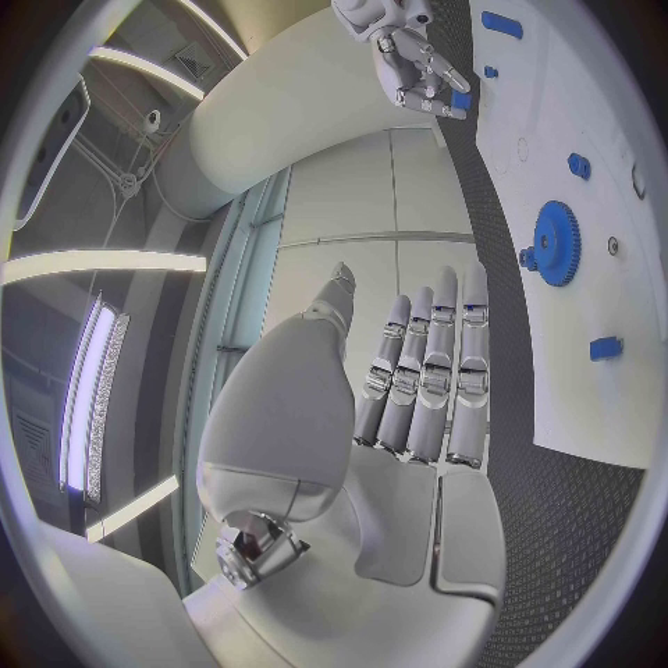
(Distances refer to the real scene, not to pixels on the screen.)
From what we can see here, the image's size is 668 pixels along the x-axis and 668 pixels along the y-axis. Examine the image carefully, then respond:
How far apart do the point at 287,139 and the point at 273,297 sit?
34.19 inches

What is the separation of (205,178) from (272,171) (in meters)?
0.543

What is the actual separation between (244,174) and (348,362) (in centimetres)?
135.7

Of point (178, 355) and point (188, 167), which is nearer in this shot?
point (188, 167)

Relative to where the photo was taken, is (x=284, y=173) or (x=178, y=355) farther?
(x=284, y=173)

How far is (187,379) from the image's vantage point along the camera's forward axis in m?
1.270

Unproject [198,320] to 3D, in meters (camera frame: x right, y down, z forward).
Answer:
(-1.178, -0.109, 1.356)

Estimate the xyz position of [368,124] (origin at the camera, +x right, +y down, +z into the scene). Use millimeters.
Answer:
(202, -1114, 936)

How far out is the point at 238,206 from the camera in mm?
1606

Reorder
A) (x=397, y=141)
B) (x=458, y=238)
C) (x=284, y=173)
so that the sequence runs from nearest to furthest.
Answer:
(x=458, y=238), (x=397, y=141), (x=284, y=173)

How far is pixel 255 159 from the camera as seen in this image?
105.3 centimetres

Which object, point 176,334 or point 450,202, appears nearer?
point 450,202

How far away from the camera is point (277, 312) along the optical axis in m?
1.139

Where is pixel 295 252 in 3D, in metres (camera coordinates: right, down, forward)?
(-0.269, -0.436, 1.166)

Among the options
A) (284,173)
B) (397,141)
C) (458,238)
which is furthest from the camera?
(284,173)

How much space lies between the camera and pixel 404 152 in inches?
40.47

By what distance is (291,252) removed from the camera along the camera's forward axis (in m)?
1.177

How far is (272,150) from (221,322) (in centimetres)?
128.8

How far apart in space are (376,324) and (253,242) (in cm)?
151.5

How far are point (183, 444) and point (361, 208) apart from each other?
2.009 metres

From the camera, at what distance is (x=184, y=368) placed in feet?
4.074

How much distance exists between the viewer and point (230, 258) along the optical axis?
1.631 metres

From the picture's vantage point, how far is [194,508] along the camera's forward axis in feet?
3.810
